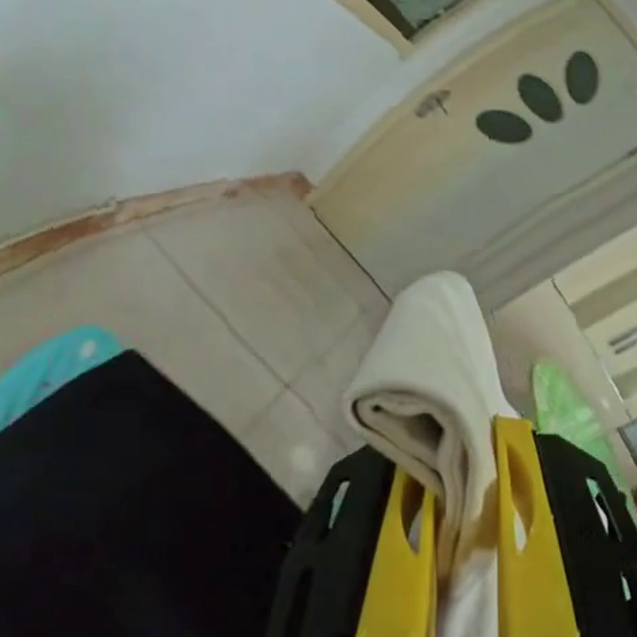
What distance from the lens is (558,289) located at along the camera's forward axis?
4.962ft

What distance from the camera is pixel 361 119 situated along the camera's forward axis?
2283mm

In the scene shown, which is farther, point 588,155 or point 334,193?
point 334,193

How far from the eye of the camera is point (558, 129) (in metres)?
1.743

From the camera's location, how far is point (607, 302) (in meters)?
1.429

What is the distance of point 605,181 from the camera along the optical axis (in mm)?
1675

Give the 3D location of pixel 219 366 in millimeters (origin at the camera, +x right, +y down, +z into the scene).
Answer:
(-416, 184, 1625)

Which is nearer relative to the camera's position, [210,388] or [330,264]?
[210,388]

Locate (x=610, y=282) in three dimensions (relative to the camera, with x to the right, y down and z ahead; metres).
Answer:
(1.261, -0.239, 1.393)

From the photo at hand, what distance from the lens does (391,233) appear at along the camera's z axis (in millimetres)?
2419

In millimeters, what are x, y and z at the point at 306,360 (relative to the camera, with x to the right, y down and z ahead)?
(-59, 200, 1923)

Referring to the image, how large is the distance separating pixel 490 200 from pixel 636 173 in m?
0.840

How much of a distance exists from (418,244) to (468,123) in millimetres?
787

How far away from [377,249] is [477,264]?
2.121 ft

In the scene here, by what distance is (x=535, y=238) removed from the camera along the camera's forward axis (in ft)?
6.296

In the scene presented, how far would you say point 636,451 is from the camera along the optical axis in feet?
5.235

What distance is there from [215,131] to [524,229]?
5.508 ft

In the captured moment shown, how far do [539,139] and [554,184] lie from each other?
0.885ft

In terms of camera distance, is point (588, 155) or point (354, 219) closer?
point (588, 155)

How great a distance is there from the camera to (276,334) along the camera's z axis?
75.22 inches

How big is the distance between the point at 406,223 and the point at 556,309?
1.099 m
